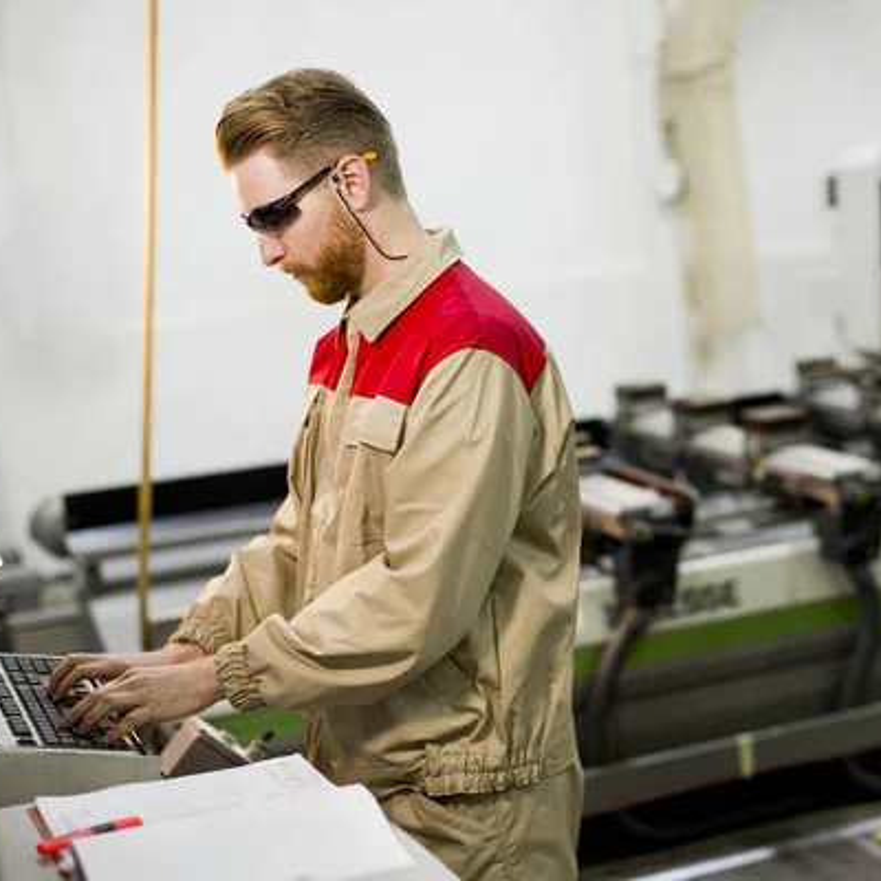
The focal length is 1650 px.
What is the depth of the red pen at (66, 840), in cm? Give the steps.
Edges: (37, 853), (143, 821)
Physical size across the view ≈ 11.4 cm
Apparent size = √((143 − 37)² + (853 − 821)²) = 111 px
Depth = focal length × physical size ÷ apparent size = 1650 × 11.4 ÷ 111 = 169.5 cm
